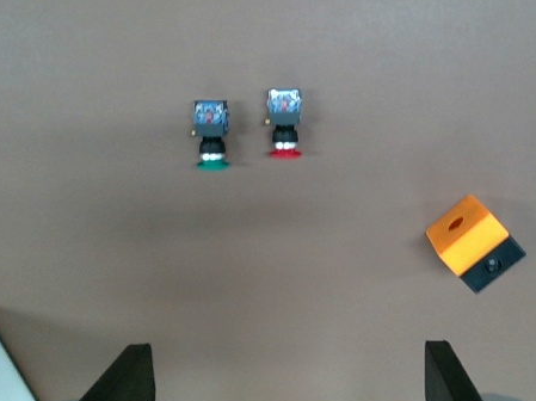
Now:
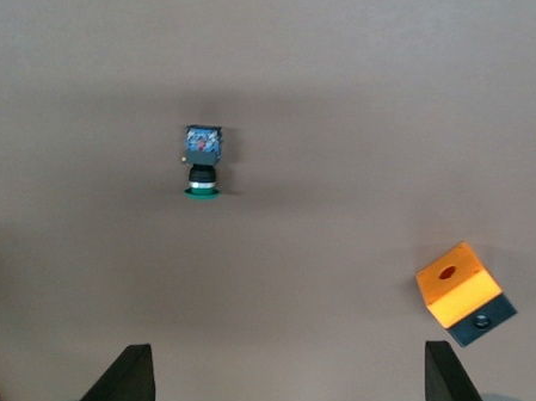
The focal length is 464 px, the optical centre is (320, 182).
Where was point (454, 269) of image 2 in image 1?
[462, 219]
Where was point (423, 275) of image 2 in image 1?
[432, 229]
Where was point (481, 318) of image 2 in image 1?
[492, 262]
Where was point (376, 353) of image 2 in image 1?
[393, 313]
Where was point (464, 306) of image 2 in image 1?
[475, 251]
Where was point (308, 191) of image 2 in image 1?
[315, 156]
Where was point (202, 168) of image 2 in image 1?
[211, 141]
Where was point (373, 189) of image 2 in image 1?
[377, 149]
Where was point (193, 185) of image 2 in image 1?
[204, 157]
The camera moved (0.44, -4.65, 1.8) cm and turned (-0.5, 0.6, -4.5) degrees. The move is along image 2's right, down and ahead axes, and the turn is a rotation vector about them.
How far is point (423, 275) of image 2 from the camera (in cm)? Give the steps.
In image 1: (432, 229)
Lens distortion: small
With the camera's turn undone = (432, 229) rotated by (0.5, -0.6, 4.5) degrees = (423, 233)
Disparity in y = 233 - 275 = -42 px
Pixels from centre = 233 - 182 = 51 px
Depth = (focal length × move down - pixels from centre × move ahead) / disparity = (464 × (-4.65) - 51 × 1.8) / (-42) = (-2157.6 - 91.8) / (-42) = -2249.4 / (-42) = 53.6 cm
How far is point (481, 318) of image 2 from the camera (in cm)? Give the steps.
In image 1: (492, 262)
Lens distortion: small
With the camera's turn undone = (492, 262) rotated by (0.5, -0.6, 4.5) degrees = (480, 271)
Disparity in y = 271 - 318 = -47 px
Pixels from centre = 271 - 182 = 89 px
Depth = (focal length × move down - pixels from centre × move ahead) / disparity = (464 × (-4.65) - 89 × 1.8) / (-47) = (-2157.6 - 160.2) / (-47) = -2317.8 / (-47) = 49.3 cm
